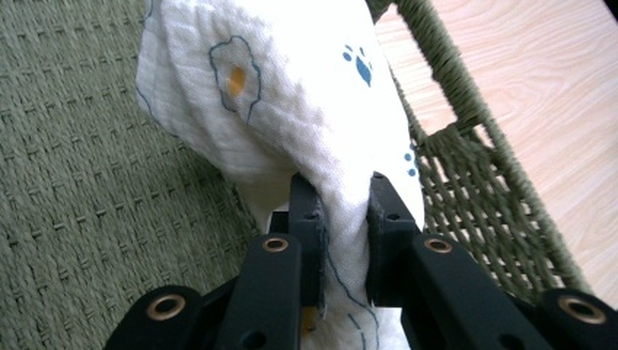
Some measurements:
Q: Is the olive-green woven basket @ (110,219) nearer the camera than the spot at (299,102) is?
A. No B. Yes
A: A.
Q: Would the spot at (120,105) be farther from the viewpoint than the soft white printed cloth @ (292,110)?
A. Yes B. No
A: A.
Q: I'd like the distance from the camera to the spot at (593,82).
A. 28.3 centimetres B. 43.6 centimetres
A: B.
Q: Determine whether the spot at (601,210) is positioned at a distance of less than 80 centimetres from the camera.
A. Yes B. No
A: A.
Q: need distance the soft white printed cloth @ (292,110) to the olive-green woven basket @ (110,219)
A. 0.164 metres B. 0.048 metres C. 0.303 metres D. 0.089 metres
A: A.
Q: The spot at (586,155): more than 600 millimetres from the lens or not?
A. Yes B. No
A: B.
